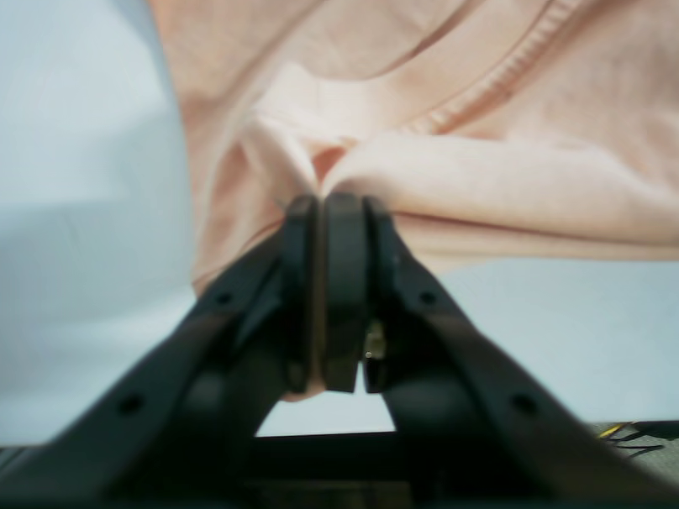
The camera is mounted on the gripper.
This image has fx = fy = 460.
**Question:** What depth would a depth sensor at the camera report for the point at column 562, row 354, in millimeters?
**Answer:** 187

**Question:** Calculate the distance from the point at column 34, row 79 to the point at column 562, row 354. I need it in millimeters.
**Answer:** 245

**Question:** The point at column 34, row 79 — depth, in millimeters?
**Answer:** 185

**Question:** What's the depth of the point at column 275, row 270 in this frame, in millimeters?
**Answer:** 95

